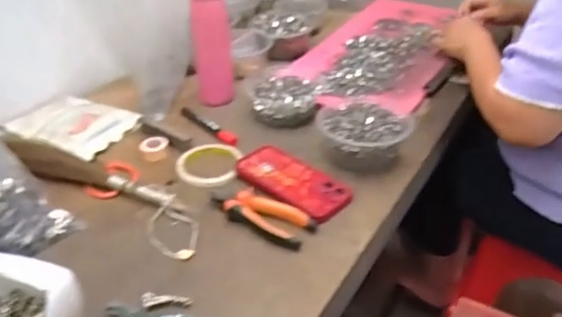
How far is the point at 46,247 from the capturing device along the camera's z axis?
2.141 ft

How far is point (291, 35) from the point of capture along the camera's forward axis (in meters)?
1.053

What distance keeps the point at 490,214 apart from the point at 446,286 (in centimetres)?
28.9

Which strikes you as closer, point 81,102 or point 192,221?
point 192,221

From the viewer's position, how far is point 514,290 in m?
1.481

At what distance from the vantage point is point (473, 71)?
0.913 meters

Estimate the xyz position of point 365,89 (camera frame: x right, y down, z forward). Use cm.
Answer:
(14.9, -12.1, 93.3)

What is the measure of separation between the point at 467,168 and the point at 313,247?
56.1cm

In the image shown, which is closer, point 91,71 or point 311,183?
point 311,183

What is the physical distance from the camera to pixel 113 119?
856mm

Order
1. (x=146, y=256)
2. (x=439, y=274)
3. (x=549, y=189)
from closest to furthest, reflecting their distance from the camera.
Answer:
1. (x=146, y=256)
2. (x=549, y=189)
3. (x=439, y=274)

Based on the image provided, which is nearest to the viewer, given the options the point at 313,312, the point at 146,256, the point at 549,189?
the point at 313,312

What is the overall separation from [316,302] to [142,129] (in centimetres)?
43.4

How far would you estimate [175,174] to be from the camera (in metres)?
0.780

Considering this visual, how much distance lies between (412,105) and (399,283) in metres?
0.561

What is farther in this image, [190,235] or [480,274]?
[480,274]

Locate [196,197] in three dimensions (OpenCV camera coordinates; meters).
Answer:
(-0.113, 0.053, 0.712)

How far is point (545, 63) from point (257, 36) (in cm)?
52.9

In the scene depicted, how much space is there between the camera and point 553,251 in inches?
40.01

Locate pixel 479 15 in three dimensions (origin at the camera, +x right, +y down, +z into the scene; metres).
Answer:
(0.399, -0.287, 1.070)

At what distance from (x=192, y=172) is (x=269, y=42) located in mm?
380

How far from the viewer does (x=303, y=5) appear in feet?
3.759

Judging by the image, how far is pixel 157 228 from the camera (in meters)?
0.674
